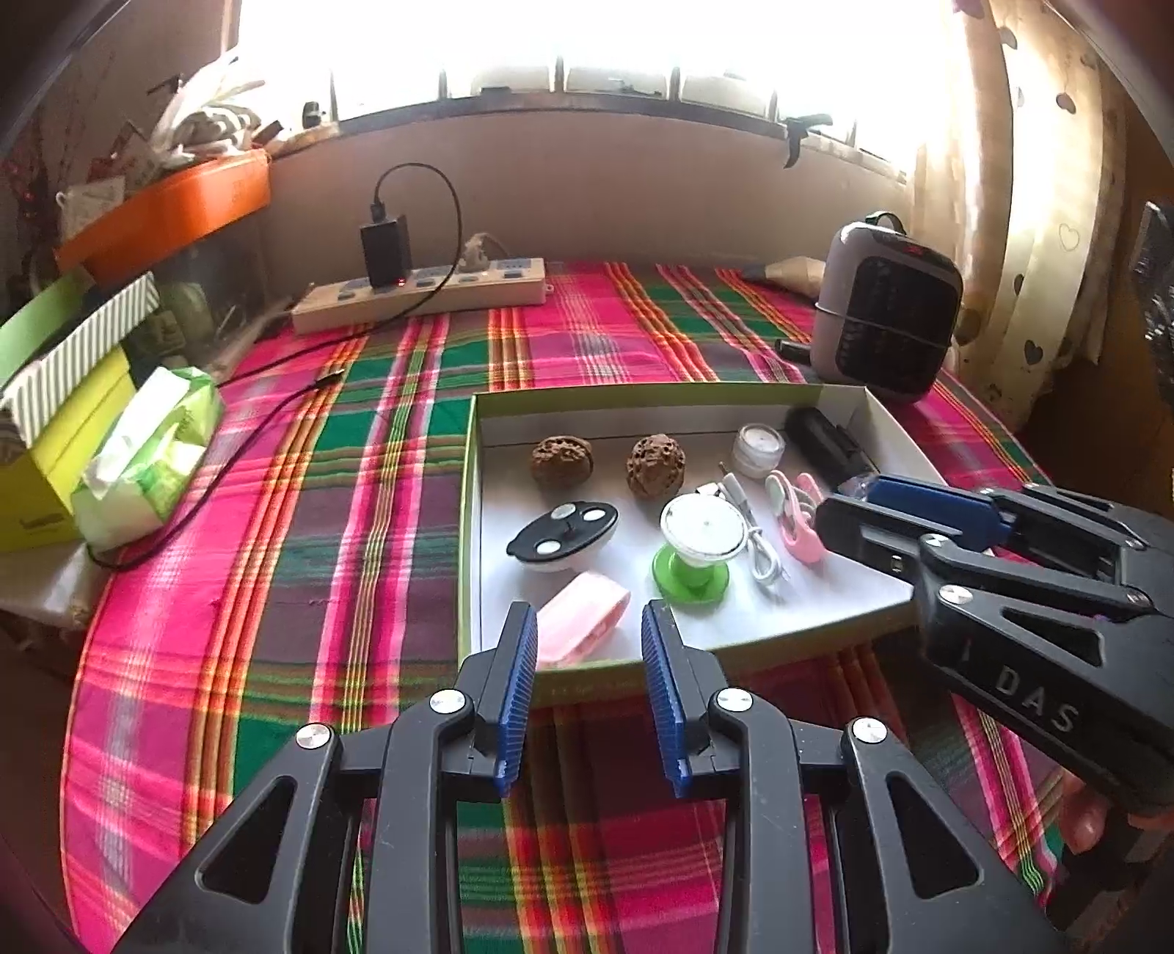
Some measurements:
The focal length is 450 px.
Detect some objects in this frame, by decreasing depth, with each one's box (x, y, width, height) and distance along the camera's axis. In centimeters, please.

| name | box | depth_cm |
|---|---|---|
| white power strip | [291, 258, 256, 77] | 36.8 |
| gray black speaker | [812, 213, 151, 188] | 24.6 |
| brown walnut | [530, 435, 64, 55] | 20.3 |
| brown walnut | [626, 434, 59, 66] | 19.7 |
| white cable | [721, 473, 61, 111] | 19.1 |
| black oval device | [506, 501, 113, 68] | 17.9 |
| shallow cardboard box | [459, 383, 485, 320] | 17.8 |
| pink eraser | [537, 572, 94, 97] | 14.7 |

